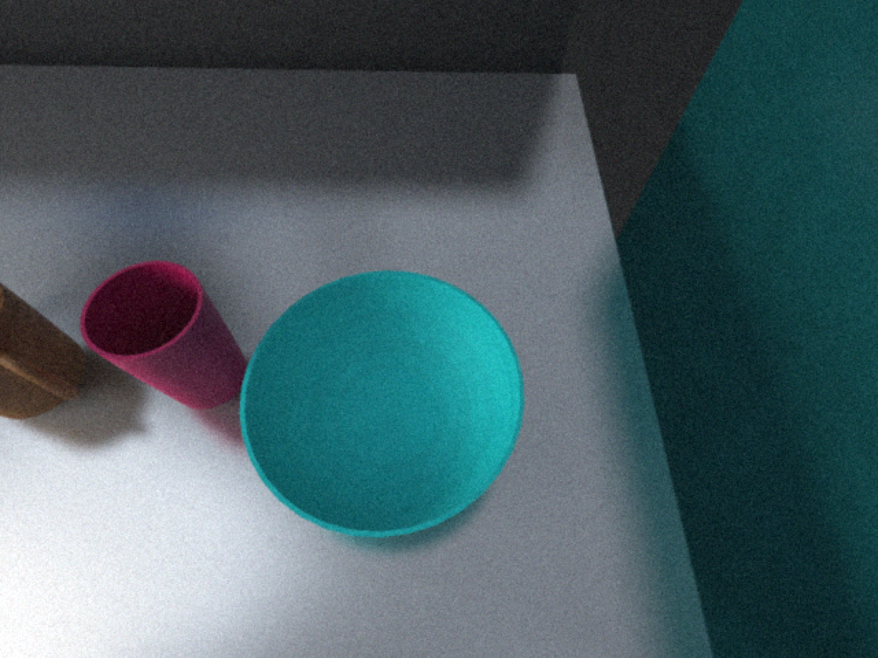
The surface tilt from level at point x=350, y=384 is 10°.
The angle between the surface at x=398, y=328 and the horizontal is 46°.
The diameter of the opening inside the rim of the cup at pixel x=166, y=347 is 6 centimeters.
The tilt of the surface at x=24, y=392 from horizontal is 88°.
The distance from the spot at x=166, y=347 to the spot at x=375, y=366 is 15 centimeters.
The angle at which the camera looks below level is 61°.
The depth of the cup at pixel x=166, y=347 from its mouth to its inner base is 10 centimeters.
